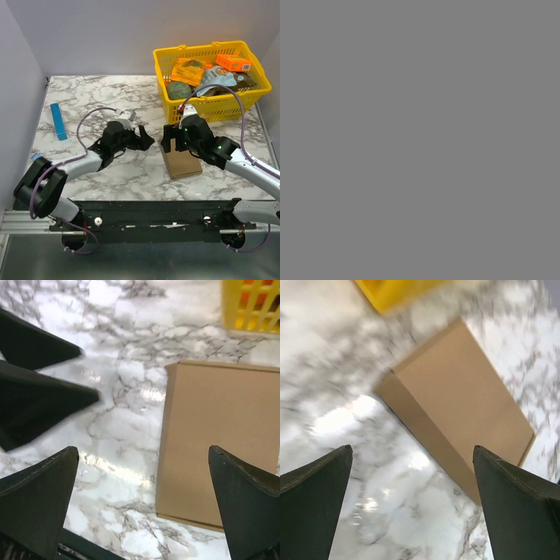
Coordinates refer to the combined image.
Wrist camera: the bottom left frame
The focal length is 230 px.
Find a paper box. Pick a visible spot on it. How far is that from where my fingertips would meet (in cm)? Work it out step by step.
Where the fingertips would meet: at (141, 451), depth ≈ 14.9 cm
Paper box: at (225, 438), depth ≈ 27.8 cm
Ahead = object depth - fingertip depth = 27.8 - 14.9 = 12.9 cm
Right of the fingertips ≈ 9.7 cm
Down from the fingertips ≈ 0.1 cm
Straight-line distance = √(ahead² + right² + down²) = √(12.9² + 9.7² + 0.1²) = 16.1 cm
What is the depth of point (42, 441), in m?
0.360
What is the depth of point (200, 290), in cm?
32.1
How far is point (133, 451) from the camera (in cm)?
33.1
